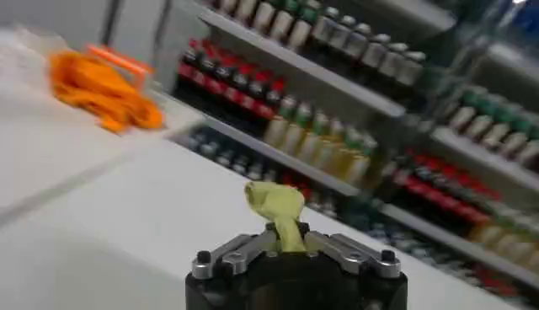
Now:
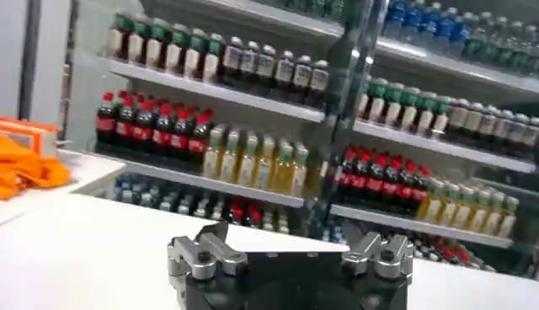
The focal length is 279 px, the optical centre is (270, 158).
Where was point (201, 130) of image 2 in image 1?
[273, 96]
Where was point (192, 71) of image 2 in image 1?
[279, 34]
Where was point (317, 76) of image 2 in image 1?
[406, 68]
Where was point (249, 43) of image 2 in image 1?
[345, 17]
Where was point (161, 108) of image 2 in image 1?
[238, 65]
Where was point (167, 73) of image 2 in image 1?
[253, 31]
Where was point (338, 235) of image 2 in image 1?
[379, 232]
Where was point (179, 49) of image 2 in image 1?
[273, 9]
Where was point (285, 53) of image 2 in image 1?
[379, 36]
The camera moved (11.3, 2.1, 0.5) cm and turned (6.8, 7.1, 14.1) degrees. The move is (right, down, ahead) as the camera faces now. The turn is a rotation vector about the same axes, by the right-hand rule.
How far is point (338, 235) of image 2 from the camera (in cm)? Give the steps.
In image 1: (379, 232)
Lens distortion: small
Without the rotation = (379, 232) rotated by (-6.8, -7.1, -14.1) degrees = (362, 240)
Parallax in x = 362 − 338 = 24 px
Pixels from centre = 362 − 270 = 92 px
Depth = (focal length × move right − pixels from centre × move ahead) / parallax = (279 × 11.3 − 92 × 0.5) / 24 = (3152.7 − 46) / 24 = 3106.7 / 24 = 129.4 cm
